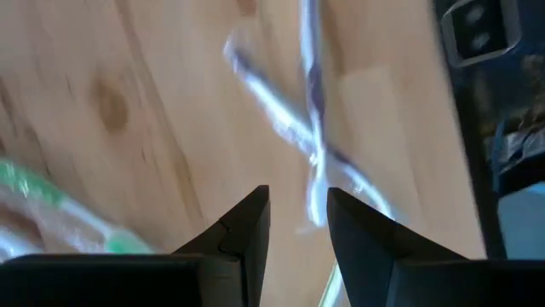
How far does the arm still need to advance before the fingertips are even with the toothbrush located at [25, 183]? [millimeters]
47
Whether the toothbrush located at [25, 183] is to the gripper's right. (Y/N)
N
